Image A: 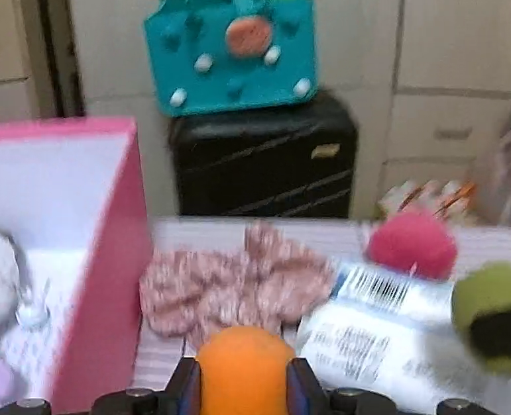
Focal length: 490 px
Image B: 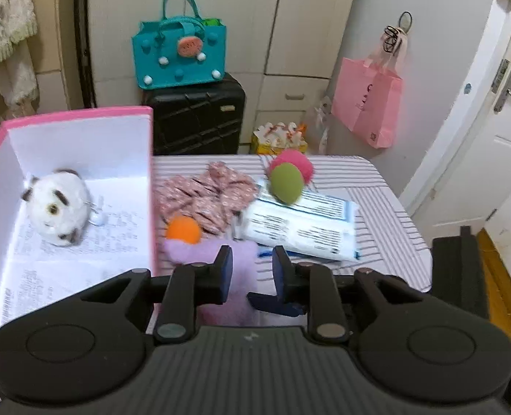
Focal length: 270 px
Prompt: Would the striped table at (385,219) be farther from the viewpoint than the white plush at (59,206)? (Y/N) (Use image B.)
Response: Y

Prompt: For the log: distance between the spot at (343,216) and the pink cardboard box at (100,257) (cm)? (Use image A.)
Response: 84.8 cm

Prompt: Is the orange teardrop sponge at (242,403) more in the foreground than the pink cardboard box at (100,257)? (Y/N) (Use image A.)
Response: Y

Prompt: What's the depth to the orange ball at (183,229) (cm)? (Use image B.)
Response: 27.3 cm

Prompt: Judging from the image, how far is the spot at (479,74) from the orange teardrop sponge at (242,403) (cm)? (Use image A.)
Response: 117.1 cm

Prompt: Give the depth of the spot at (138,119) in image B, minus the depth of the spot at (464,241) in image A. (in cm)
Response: -11.6 cm

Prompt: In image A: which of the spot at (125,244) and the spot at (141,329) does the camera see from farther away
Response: The spot at (141,329)

